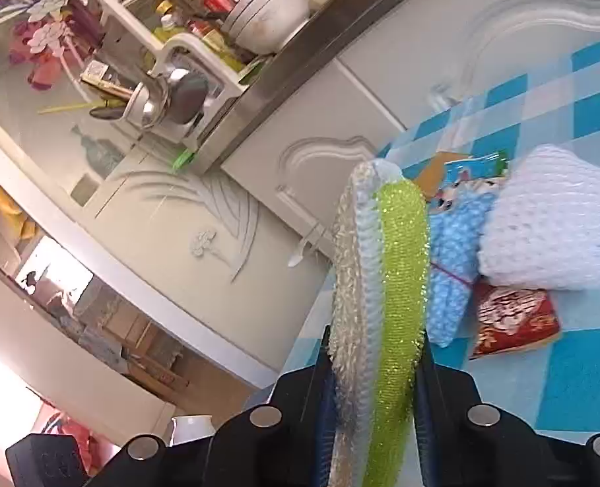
the spot at (275, 80) camera distance = 54.4cm.
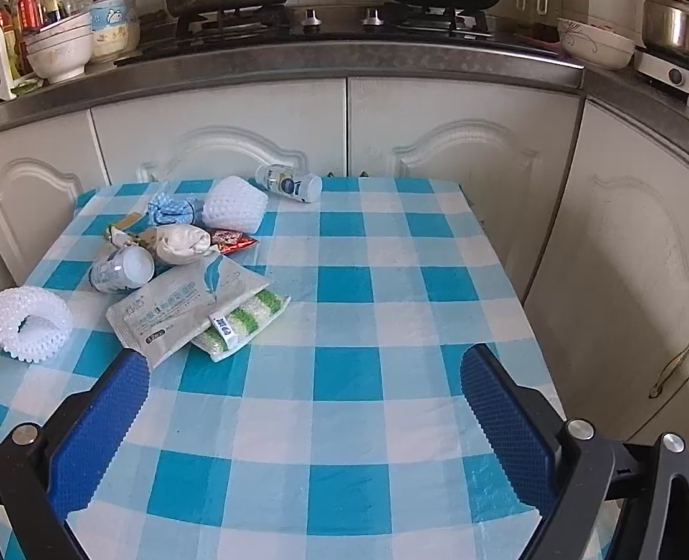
the spot at (96, 511) camera distance = 19.8cm.
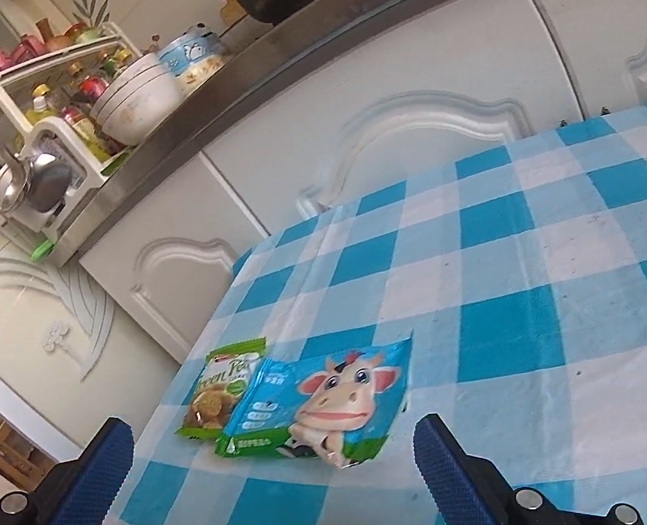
the spot at (93, 520) camera distance = 6.7cm.
